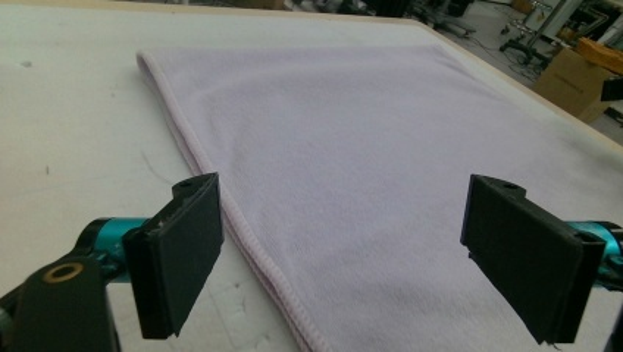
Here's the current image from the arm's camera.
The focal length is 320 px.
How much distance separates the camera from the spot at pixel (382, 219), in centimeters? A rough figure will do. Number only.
19
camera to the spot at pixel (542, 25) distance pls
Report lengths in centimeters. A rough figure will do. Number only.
339
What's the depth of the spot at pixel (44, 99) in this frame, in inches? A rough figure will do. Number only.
7
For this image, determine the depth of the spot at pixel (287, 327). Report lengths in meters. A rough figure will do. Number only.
0.13
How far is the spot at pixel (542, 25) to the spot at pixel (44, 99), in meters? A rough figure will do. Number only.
4.44
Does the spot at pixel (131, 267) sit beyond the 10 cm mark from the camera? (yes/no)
No.
